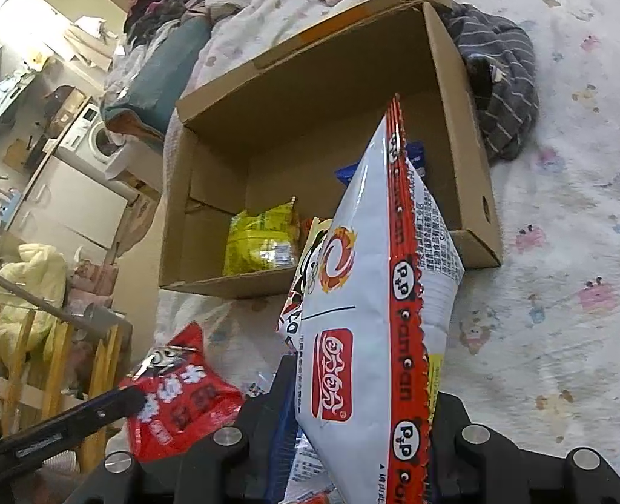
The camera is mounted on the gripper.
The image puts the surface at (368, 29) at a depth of 9.8 in.
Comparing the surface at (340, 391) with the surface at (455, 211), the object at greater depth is the surface at (455, 211).
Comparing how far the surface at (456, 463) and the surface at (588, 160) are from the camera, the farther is the surface at (588, 160).
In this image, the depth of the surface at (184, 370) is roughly 10.1 in.
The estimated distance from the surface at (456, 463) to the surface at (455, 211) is 9.0 in.
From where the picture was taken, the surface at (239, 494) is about 2.5 in away.
